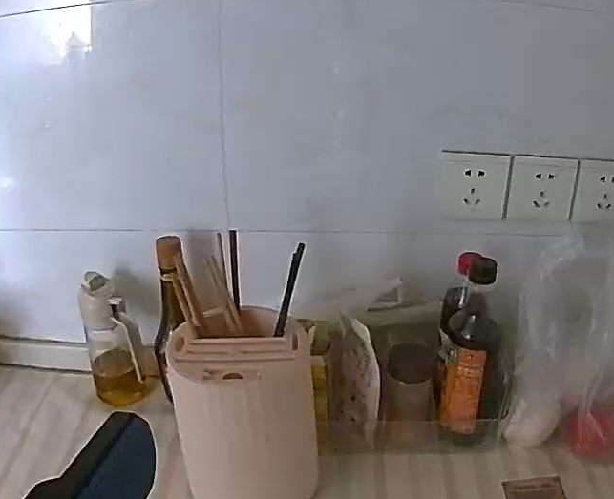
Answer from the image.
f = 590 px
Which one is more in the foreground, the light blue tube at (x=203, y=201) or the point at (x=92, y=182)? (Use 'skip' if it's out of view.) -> skip
